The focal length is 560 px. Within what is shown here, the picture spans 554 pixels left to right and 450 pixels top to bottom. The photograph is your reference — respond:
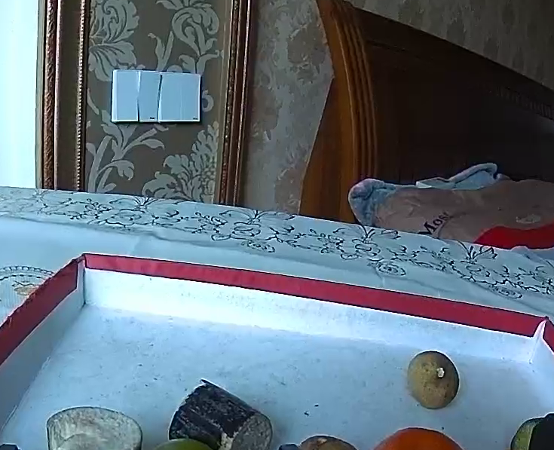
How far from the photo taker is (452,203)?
1216mm

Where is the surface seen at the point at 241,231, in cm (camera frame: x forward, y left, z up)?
(55.6, 3.5, -0.7)

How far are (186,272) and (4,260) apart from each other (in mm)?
167

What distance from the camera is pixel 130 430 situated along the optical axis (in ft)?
0.62

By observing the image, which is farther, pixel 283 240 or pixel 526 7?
pixel 526 7

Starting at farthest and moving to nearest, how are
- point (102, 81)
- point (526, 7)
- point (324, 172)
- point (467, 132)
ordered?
point (526, 7) → point (467, 132) → point (324, 172) → point (102, 81)

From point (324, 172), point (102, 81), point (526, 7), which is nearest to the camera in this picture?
point (102, 81)

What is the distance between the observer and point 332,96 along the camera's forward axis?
4.083ft

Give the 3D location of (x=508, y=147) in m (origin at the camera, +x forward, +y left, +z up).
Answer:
(1.855, -0.818, 0.291)

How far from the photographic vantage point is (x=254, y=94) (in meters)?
1.18

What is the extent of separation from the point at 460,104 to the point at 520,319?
1357 mm

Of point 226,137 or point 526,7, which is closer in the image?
point 226,137

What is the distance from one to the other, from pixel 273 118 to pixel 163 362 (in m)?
0.98

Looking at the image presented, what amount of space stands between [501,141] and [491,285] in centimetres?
144.0

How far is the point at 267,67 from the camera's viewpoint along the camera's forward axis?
1183 millimetres

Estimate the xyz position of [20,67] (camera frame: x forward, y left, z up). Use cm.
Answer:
(79.6, 38.3, 26.0)

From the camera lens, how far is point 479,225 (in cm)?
113.2

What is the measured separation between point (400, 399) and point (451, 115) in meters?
1.39

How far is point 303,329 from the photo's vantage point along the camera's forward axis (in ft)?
1.15

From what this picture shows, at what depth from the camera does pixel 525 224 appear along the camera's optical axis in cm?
131.1

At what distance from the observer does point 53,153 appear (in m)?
0.84

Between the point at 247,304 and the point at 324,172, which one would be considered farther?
the point at 324,172

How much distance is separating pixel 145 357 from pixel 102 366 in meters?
0.03
